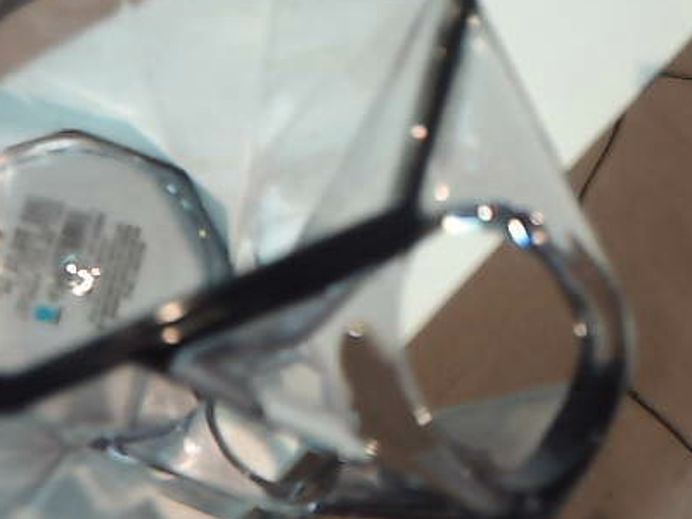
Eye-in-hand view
Q: Tell me the distance between the camera and point (568, 153).
A: Roughly 196 mm from the viewpoint.
Q: Tell me the distance from the viewpoint to point (199, 248).
A: Roughly 162 mm.
Q: Give me the range from the camera to the cup @ (317, 71).
A: Maybe 183 mm.
Q: What depth does the camera see point (64, 319) at?
A: I'd estimate 150 mm.
